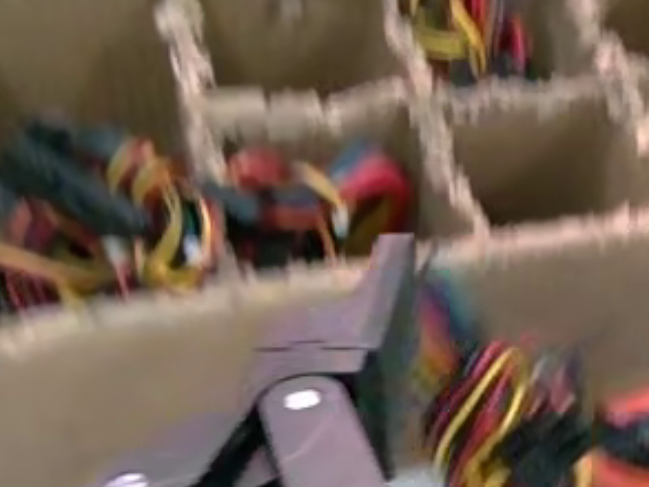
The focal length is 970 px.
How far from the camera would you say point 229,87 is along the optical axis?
489 millimetres

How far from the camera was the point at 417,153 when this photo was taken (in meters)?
0.407

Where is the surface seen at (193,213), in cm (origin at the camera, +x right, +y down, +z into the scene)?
(-4.2, -1.0, 34.6)

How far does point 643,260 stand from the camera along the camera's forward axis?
36.6 centimetres

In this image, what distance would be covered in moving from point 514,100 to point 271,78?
13.4 centimetres

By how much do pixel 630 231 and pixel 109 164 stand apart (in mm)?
186

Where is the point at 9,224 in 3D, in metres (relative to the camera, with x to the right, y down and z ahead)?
(-0.104, -0.006, 0.363)

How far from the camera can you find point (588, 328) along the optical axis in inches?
15.73

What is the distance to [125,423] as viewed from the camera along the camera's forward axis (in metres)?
0.378

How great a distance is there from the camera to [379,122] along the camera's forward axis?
409 millimetres

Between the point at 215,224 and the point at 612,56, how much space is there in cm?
20.3

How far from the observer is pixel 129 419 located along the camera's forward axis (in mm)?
377

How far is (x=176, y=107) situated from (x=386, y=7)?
0.378 feet

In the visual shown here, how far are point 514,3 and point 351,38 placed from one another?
0.267ft

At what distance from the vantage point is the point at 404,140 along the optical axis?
41.4cm

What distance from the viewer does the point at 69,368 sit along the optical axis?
0.339 meters

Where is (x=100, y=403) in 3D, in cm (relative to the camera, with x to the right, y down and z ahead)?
(-7.5, 5.6, 36.4)
